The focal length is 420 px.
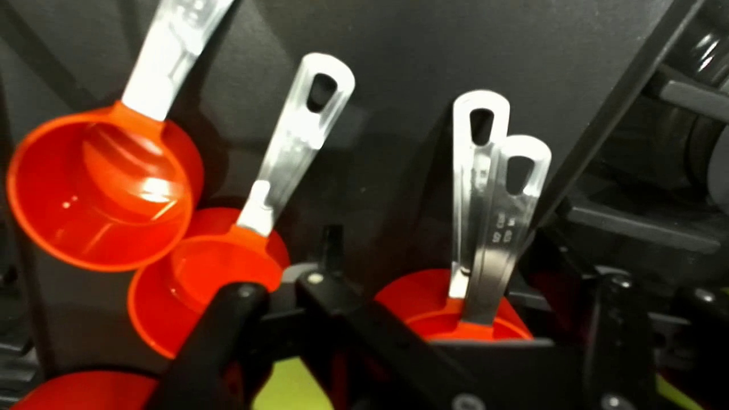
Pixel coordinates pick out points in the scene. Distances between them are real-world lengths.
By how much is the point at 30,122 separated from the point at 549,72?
0.197 metres

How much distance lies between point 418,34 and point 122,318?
20.9 cm

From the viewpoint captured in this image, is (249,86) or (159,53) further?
(249,86)

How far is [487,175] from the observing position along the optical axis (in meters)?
0.150

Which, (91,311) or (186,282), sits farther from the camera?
(91,311)

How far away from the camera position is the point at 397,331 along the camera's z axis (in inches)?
3.57

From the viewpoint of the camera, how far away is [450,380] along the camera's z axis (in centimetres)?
7.4

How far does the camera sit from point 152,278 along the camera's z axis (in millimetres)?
175

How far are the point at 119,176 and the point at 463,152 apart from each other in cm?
13.5

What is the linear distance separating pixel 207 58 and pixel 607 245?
28.4cm

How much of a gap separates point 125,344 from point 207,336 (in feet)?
0.602

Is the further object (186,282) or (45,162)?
(186,282)

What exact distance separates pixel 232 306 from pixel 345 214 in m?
0.092

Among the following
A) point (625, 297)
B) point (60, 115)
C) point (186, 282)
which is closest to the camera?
point (625, 297)

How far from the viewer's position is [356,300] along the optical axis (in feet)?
0.348

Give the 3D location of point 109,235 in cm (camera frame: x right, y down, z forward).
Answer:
(-9.6, 1.1, 15.7)

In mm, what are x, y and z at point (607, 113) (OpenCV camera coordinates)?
(94, -36, 162)

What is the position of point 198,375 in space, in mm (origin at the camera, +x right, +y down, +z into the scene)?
(-33, 34, 83)

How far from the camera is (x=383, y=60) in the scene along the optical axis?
0.150 meters

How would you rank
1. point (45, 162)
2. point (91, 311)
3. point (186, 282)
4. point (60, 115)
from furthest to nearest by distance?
point (91, 311)
point (186, 282)
point (60, 115)
point (45, 162)

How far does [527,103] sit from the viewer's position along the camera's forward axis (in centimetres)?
16.1

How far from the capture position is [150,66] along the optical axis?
4.92 inches

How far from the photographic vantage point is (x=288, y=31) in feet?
0.473
